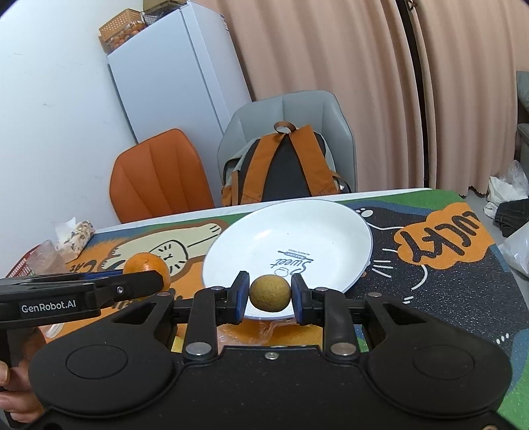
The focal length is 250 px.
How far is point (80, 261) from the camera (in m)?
0.505
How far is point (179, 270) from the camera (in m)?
0.373
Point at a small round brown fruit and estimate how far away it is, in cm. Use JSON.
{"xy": [270, 293], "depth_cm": 11.3}
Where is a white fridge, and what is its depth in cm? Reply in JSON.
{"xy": [175, 99], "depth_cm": 96.7}
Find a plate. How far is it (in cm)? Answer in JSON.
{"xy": [298, 232], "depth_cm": 35.2}
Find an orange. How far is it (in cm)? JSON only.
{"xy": [145, 263], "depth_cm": 17.3}
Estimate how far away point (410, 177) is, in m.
1.407
